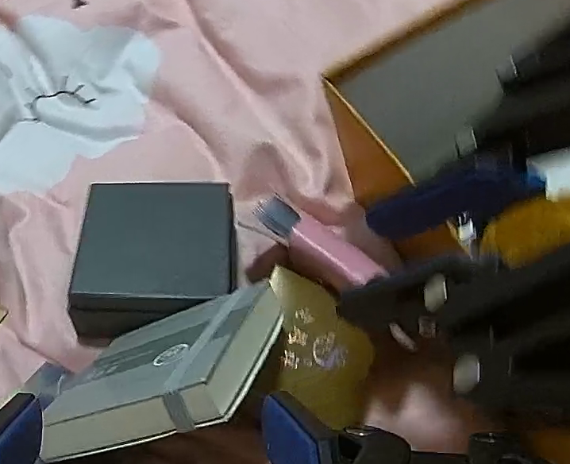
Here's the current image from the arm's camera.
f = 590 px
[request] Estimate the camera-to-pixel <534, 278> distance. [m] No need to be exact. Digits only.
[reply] 0.12
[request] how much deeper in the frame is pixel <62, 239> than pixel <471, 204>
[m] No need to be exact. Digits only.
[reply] 0.13
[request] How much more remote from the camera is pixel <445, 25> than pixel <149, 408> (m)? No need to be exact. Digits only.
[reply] 0.11
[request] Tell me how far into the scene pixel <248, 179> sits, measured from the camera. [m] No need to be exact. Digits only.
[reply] 0.35
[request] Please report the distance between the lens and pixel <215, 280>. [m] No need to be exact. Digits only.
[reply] 0.26
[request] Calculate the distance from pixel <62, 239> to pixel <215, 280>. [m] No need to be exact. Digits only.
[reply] 0.11
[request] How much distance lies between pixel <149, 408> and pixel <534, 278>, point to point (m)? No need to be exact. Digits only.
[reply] 0.12
